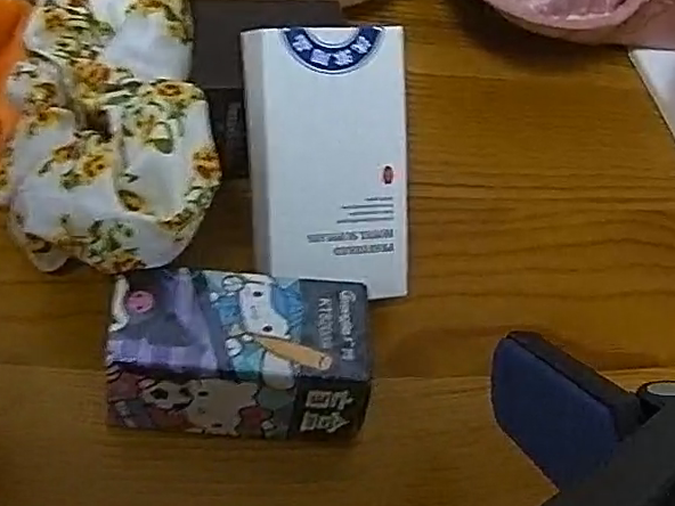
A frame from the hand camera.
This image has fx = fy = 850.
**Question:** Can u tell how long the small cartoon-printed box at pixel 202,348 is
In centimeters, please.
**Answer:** Looks like 4.9 centimetres.

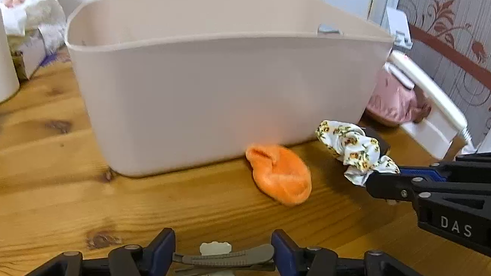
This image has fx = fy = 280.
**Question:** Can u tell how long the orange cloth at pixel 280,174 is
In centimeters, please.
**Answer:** Looks like 6.2 centimetres.

